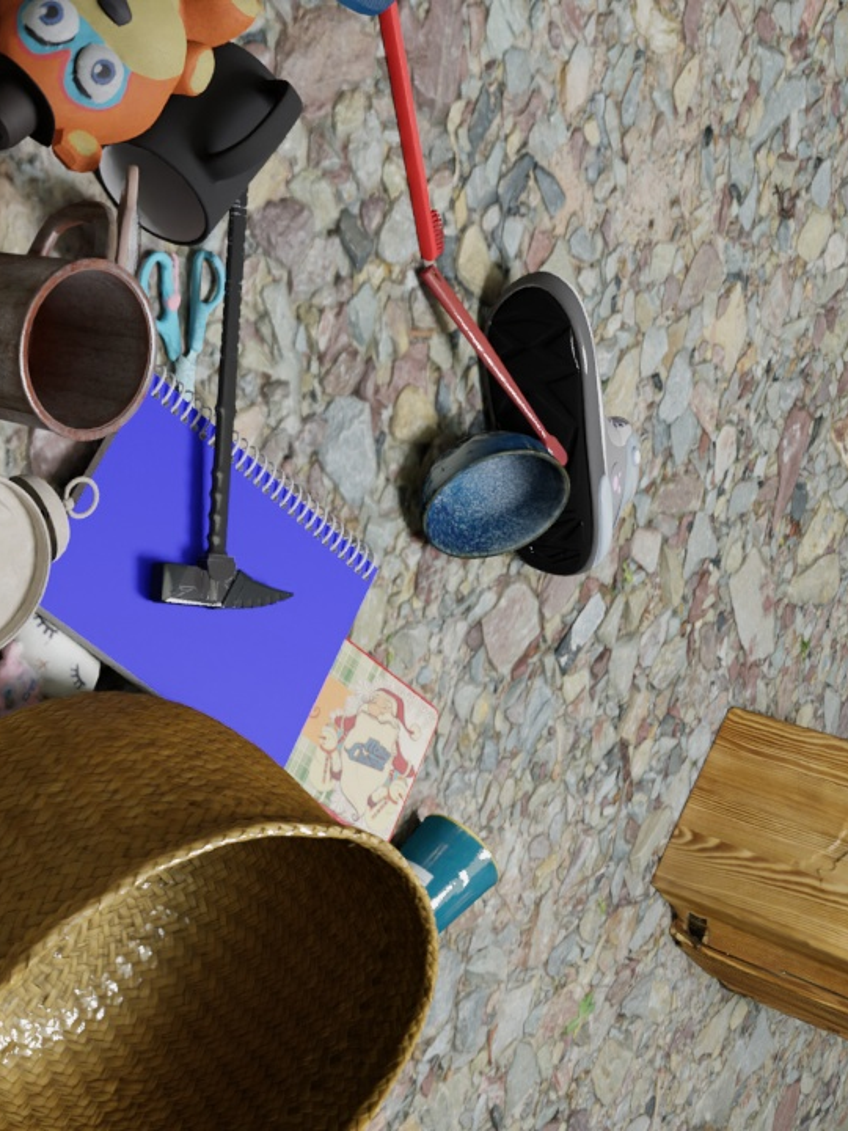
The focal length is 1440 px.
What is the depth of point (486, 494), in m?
1.072
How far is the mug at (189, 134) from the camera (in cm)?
80.2
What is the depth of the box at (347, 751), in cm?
95.8
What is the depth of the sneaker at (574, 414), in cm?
117.6
